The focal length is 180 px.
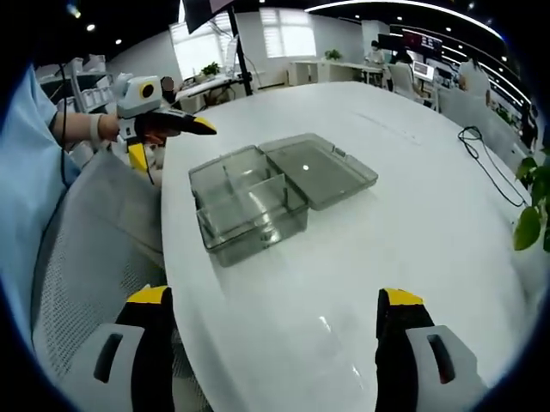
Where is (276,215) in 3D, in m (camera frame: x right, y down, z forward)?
(0.001, 0.007, 0.238)

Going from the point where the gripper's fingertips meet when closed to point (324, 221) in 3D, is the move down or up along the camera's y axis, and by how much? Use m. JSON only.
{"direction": "up", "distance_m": 0.048}

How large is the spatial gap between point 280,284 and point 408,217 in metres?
0.194

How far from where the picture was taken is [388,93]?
70.4 centimetres

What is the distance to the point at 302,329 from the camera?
143mm

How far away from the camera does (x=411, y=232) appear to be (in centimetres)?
19.0

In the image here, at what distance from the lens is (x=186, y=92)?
197.3 centimetres

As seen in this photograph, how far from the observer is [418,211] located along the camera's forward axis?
0.683ft

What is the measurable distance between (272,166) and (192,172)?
0.408ft

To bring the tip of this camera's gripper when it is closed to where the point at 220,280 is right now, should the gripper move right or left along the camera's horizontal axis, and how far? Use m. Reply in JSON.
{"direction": "left", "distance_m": 0.066}

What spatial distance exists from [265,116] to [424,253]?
52.6 cm

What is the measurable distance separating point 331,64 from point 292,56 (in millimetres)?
1760

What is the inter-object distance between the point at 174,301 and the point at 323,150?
31.0 centimetres

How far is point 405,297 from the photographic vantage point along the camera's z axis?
0.253 feet

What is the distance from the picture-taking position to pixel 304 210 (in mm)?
185

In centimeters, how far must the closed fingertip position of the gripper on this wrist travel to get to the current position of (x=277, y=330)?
5.6

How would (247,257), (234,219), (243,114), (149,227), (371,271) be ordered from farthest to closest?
(243,114), (149,227), (234,219), (247,257), (371,271)

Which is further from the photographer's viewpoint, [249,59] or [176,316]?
[249,59]

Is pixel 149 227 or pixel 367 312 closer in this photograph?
pixel 367 312

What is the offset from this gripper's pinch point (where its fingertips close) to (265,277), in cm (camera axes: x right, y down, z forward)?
(-1.4, 1.1, 5.9)

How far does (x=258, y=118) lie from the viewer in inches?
19.70

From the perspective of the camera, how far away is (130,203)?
24.8cm

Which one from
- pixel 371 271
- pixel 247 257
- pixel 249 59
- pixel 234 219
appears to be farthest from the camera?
pixel 249 59

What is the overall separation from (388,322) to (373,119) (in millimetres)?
539

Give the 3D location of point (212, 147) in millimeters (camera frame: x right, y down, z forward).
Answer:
(-154, -153, 408)

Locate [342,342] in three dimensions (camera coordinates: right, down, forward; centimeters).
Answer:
(6.2, 12.3, 12.7)
